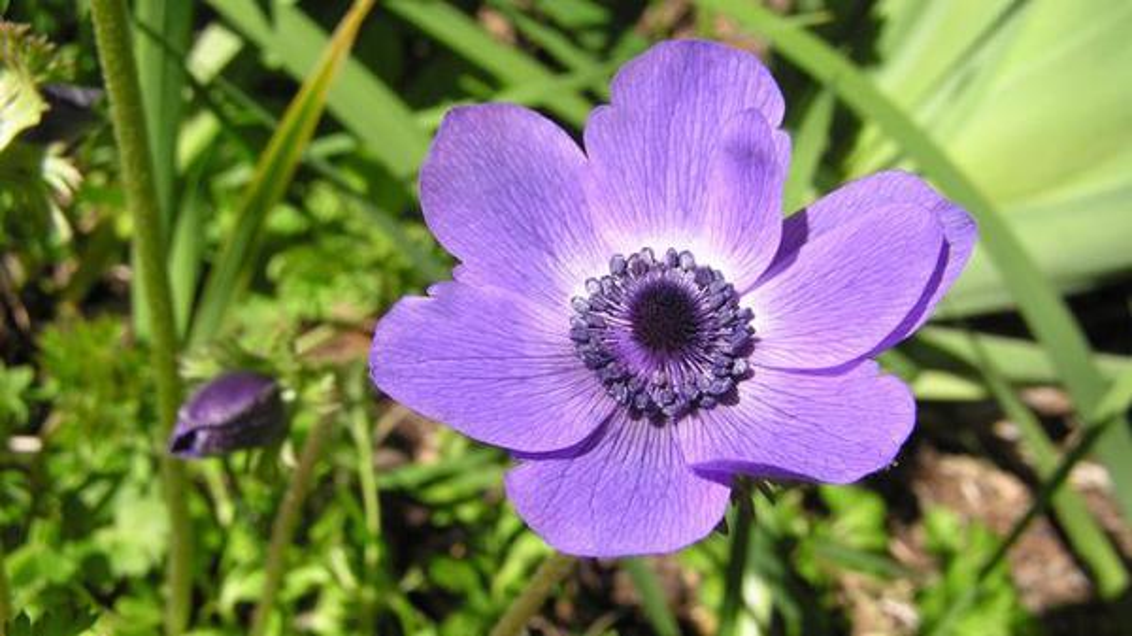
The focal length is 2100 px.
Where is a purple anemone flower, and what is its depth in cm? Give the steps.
Position in the image: (665, 302)
Endpoints: (382, 319), (953, 280)
Span in the image = √((953 − 382)² + (319 − 280)²) = 572 px
Real span ≈ 6.4 cm
Distance from the camera = focal length × real span ÷ span in the image = 2100 × 6.4 ÷ 572 = 23.5 cm
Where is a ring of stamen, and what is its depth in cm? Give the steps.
Position in the image: (663, 333)
Endpoints: (572, 299), (749, 370)
Span in the image = √((749 − 572)² + (370 − 299)²) = 191 px
Real span ≈ 2.2 cm
Distance from the camera = focal length × real span ÷ span in the image = 2100 × 2.2 ÷ 191 = 24.2 cm
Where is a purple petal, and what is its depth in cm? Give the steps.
Position in the image: (487, 368)
Endpoints: (378, 325), (608, 414)
Span in the image = √((608 − 378)² + (414 − 325)²) = 247 px
Real span ≈ 2.7 cm
Distance from the camera = focal length × real span ÷ span in the image = 2100 × 2.7 ÷ 247 = 23.0 cm
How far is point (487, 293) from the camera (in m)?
0.234
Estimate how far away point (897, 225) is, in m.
0.223
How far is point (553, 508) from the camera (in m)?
0.219
